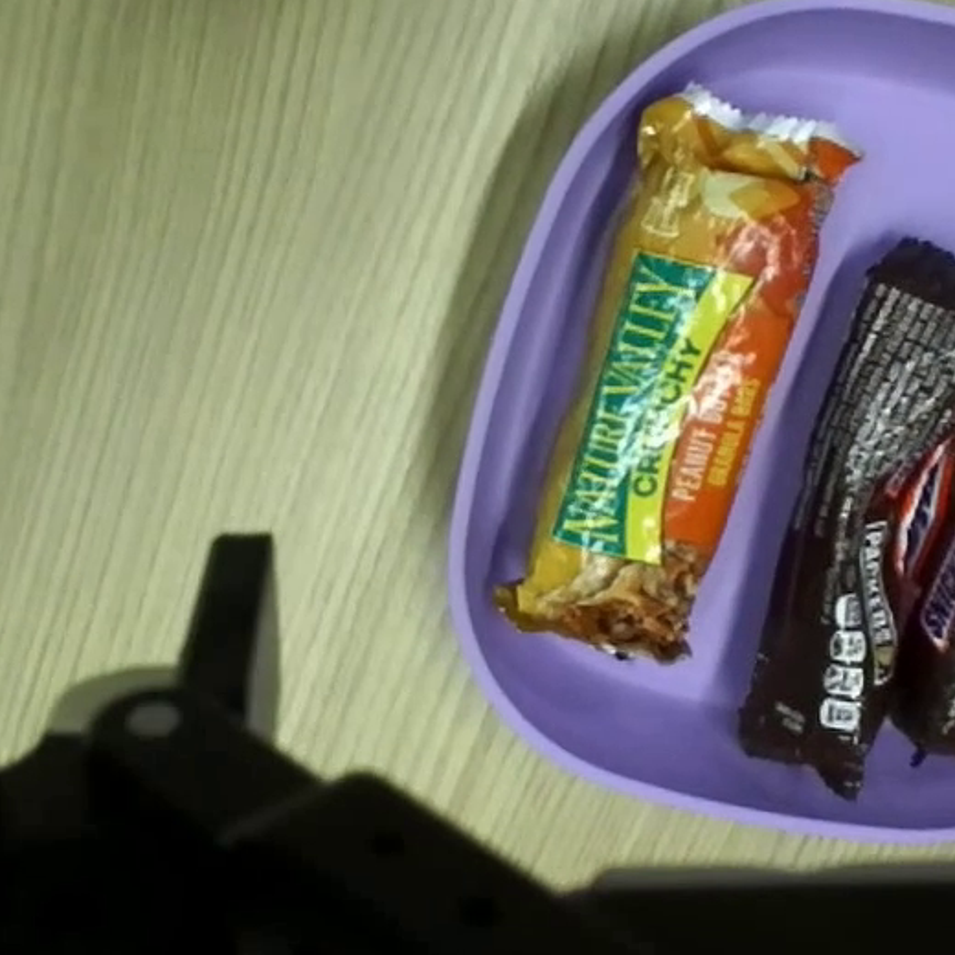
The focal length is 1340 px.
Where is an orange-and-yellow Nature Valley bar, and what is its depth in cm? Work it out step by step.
Pixel: (669, 388)
Edge pixels: (595, 646), (753, 122)
Apparent size = √((753 − 595)² + (646 − 122)²) = 547 px
Actual size ≈ 12.2 cm
Depth = focal length × actual size / apparent size = 1340 × 12.2 / 547 = 29.9 cm
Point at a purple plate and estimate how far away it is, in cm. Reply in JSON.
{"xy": [926, 157], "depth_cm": 30.3}
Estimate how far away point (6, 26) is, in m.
0.281
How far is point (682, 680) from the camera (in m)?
0.339
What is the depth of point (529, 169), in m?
0.299
